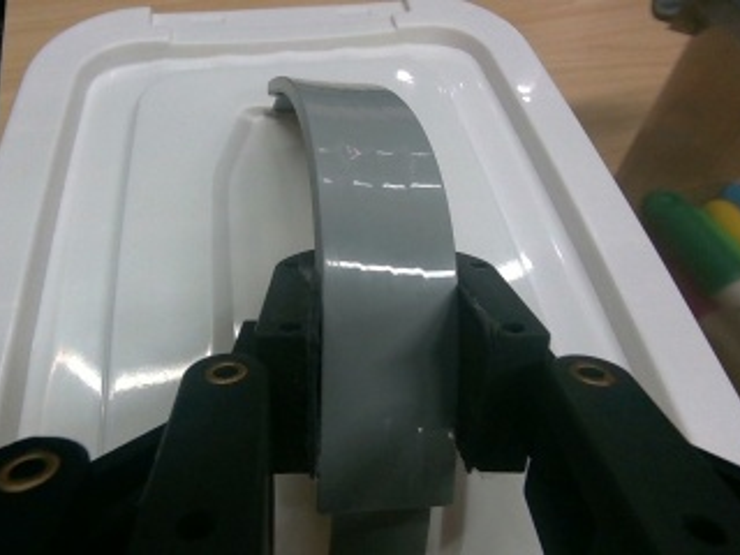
How far away from the viewer does the point at 581,382 sit? Use centimeters. Answer: About 7.4 centimetres from the camera.
How far is the point at 630,389 away from the point at 516,424? Use centimeters. Answer: Looks like 1.8 centimetres.
The point at 516,424 is less than 16 centimetres from camera, true? Answer yes or no. Answer: yes
